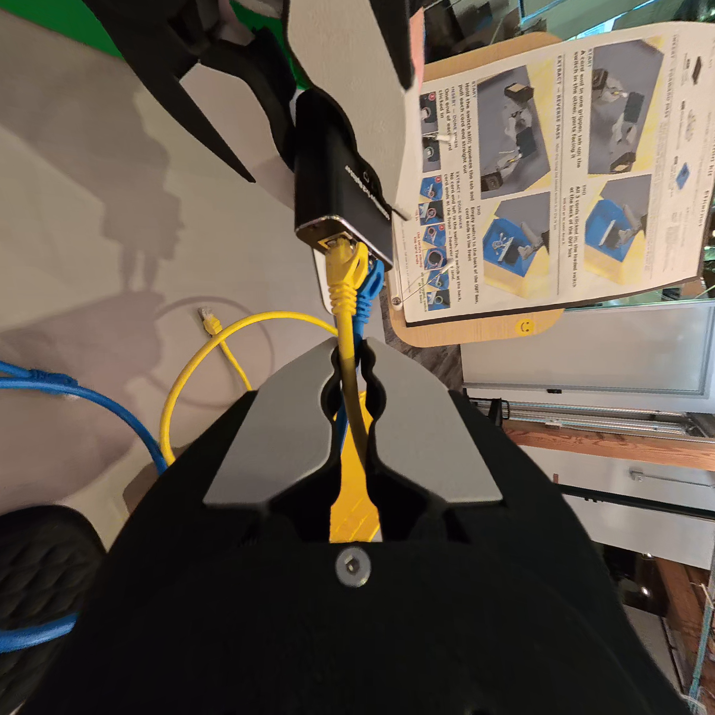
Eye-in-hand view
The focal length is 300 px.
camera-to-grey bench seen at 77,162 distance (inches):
9.5
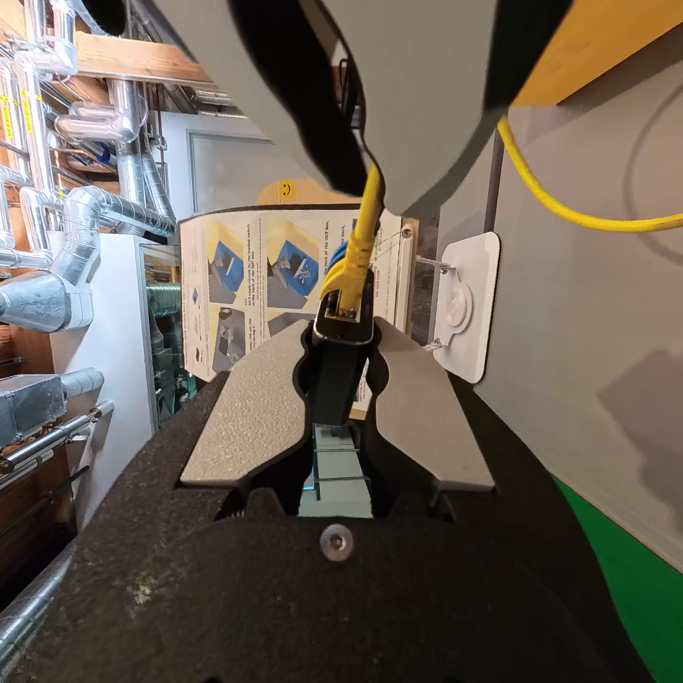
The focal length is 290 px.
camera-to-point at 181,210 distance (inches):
141.0
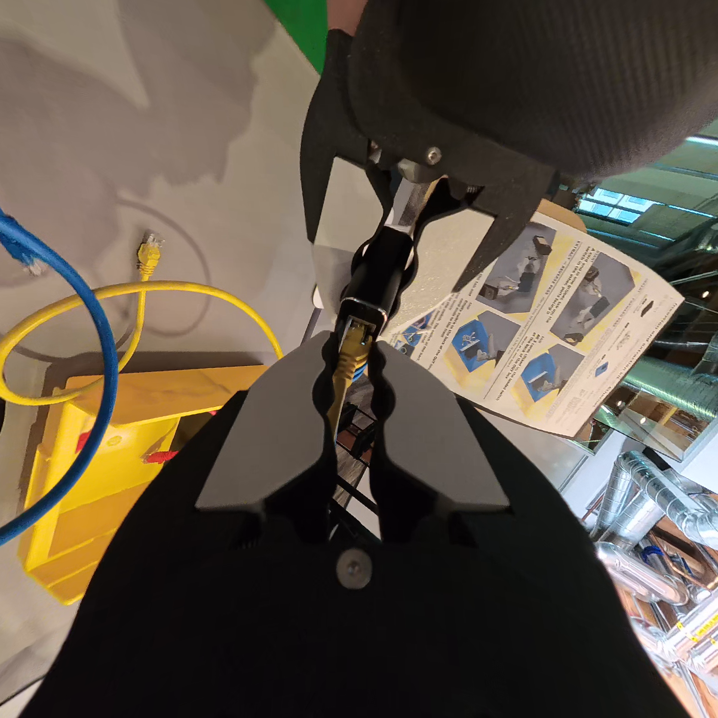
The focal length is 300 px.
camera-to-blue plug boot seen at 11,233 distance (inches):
4.6
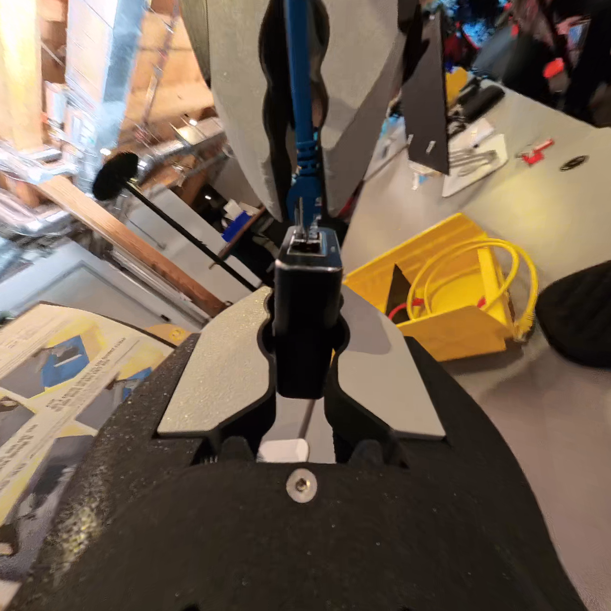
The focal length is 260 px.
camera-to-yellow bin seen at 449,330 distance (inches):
12.5
